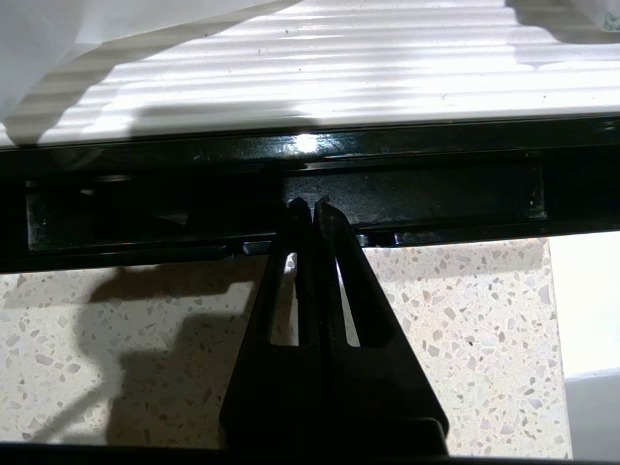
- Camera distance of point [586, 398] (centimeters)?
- Approximately 29.8cm
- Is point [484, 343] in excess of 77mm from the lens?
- Yes
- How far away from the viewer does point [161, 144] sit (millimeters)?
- Approximately 100mm
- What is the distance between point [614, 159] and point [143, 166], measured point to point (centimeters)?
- Approximately 14.0cm
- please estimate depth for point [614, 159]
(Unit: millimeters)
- Approximately 136mm
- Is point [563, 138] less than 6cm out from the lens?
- No
